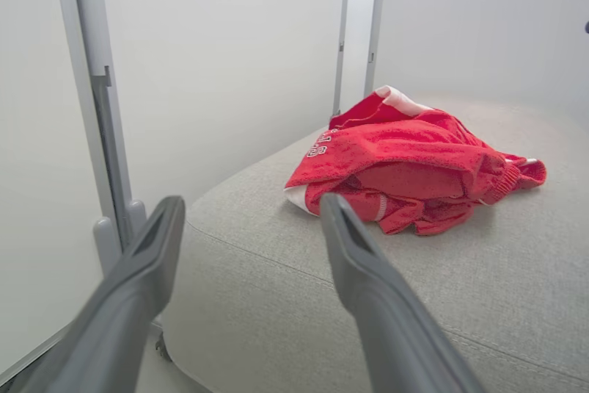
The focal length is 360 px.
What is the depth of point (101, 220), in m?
0.663
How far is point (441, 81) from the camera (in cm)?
134.2
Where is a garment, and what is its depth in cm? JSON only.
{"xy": [397, 156], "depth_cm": 33.3}
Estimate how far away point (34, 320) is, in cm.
58.0
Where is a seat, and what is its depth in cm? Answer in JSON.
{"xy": [541, 285], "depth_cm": 30.5}
